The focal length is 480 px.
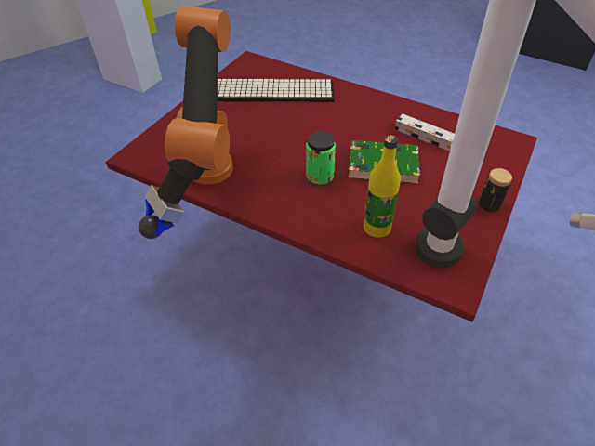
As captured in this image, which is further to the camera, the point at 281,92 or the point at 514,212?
the point at 514,212

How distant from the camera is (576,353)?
1687mm

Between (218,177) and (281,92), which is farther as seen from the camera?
(281,92)

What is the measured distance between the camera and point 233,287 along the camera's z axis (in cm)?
191.6

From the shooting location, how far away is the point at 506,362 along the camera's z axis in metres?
1.672

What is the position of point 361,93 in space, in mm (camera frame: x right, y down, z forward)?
(232, -471, 1735)

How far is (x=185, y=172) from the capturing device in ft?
3.506

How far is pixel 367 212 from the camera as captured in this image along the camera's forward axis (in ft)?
4.062

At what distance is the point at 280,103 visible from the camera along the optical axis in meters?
1.698

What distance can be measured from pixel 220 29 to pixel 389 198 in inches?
23.61

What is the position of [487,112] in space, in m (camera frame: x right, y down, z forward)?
(0.358, -0.208, 0.886)

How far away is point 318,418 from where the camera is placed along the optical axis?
5.134 ft

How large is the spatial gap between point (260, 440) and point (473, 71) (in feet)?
4.102

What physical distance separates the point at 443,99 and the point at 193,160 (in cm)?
210.1

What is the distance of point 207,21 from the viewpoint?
3.939 ft

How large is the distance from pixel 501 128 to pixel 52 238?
6.047 ft

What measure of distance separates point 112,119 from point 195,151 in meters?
1.855

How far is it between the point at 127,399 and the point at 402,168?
1167mm

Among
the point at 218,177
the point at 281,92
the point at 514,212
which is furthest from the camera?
the point at 514,212

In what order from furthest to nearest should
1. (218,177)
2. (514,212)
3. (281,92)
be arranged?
(514,212) → (281,92) → (218,177)

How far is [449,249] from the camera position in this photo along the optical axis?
1.190 m

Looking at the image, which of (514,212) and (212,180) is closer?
(212,180)

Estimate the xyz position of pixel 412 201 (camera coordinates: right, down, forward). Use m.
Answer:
(0.331, -0.063, 1.367)
